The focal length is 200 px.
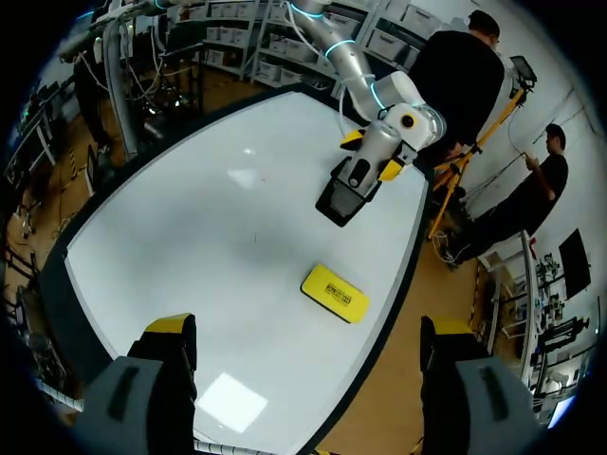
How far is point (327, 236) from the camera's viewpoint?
0.369 m

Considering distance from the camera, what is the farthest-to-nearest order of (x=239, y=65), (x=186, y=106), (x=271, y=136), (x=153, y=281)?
(x=239, y=65)
(x=186, y=106)
(x=271, y=136)
(x=153, y=281)

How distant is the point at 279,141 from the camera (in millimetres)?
453

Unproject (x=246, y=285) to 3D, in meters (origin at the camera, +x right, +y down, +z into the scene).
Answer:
(-0.095, 0.082, 0.288)

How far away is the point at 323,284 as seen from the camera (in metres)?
0.296

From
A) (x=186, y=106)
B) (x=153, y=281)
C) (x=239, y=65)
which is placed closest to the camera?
(x=153, y=281)

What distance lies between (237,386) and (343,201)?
0.346 meters

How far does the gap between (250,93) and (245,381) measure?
2.558 m

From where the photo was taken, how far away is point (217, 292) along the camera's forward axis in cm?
27.0

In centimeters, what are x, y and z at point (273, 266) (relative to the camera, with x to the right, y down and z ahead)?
(-5.6, 5.6, 31.5)

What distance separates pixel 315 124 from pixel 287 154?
18.2 centimetres

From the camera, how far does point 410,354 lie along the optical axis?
107.1cm

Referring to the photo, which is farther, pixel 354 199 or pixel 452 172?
pixel 452 172

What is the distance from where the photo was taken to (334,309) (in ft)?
0.930

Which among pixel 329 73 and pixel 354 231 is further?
pixel 329 73

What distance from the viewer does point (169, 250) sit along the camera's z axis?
10.69 inches

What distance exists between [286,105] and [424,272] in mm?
1535

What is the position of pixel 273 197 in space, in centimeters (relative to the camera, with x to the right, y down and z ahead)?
(-6.7, -6.6, 37.5)

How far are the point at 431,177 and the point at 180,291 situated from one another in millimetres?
777

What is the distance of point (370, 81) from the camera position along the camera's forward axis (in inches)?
15.19

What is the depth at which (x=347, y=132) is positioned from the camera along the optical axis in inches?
22.18

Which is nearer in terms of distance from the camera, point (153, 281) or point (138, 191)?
point (153, 281)

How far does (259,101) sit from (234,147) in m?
0.249
